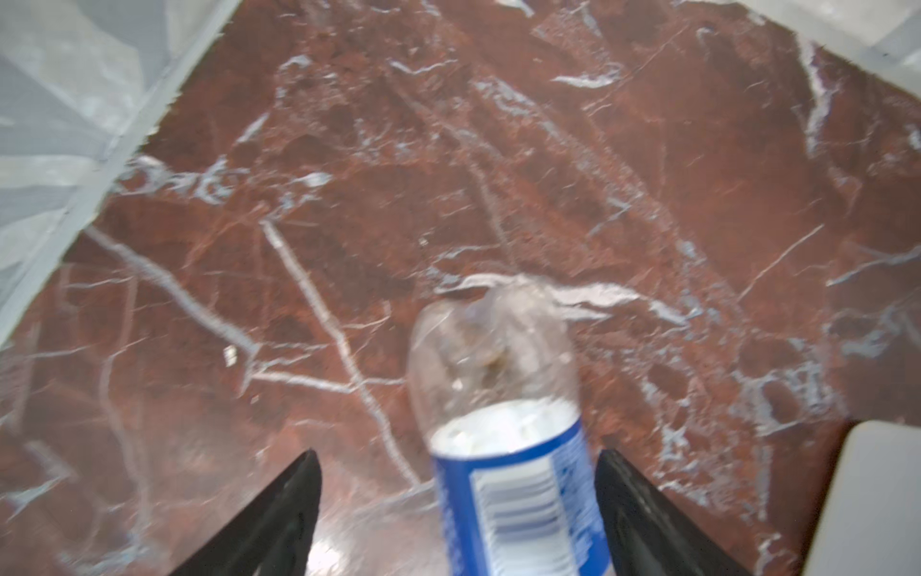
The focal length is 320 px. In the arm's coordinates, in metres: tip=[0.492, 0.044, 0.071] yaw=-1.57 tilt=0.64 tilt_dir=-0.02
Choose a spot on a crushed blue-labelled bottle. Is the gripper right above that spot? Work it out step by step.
Crushed blue-labelled bottle: pixel (519, 469)
Where the gripper would land: (455, 464)
Gap right in the image ≈ 0.019 m
Gap up in the image ≈ 0.000 m
Image right, in the arm's axes = (cos(yaw), sin(yaw)) = (cos(-1.57), sin(-1.57)) = (0.001, -1.000)
Image up, in the arm's axes = (-sin(yaw), cos(yaw)) = (1.000, 0.001)
Move = gap right × image right + gap up × image up = 0.019 × (0.001, -1.000) + 0.000 × (1.000, 0.001) = (0.000, -0.019) m
Goal = tip + move = (0.492, 0.044) + (0.000, -0.019) = (0.492, 0.025) m
Length of the move = √(0.000² + (-0.019)²) = 0.019 m
Lined up (within 0.02 m)? 0.019 < 0.02, so yes
